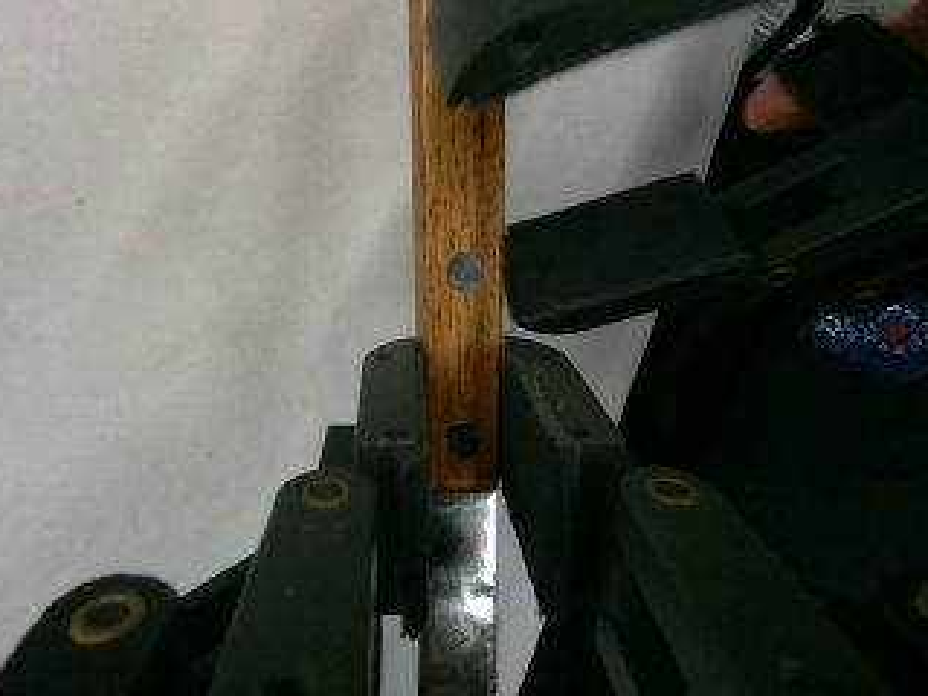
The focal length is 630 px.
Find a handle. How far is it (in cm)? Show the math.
Position in the image: (456, 218)
Opposite edges: (415, 247), (499, 245)
Size in pixels = √((499 - 415)² + (247 - 245)²) = 84 px
Physical size ≈ 1.2 cm
Distance = focal length × physical size / size in pixels = 630 × 1.2 / 84 = 9.0 cm
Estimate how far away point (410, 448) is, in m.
0.07
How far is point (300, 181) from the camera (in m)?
0.16
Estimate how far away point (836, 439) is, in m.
0.19
